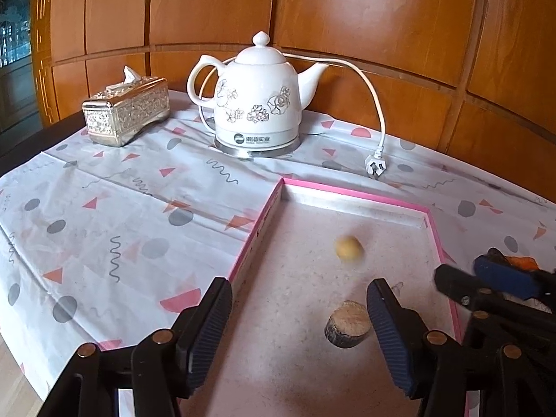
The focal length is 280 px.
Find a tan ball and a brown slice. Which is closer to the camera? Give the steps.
Tan ball: pixel (348, 248), depth ≈ 27.8 cm
Brown slice: pixel (347, 328), depth ≈ 18.2 cm
Depths: 18.2 < 27.8
Answer: brown slice
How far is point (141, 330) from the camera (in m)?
0.182
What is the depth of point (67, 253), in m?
0.226
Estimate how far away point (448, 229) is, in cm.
33.2
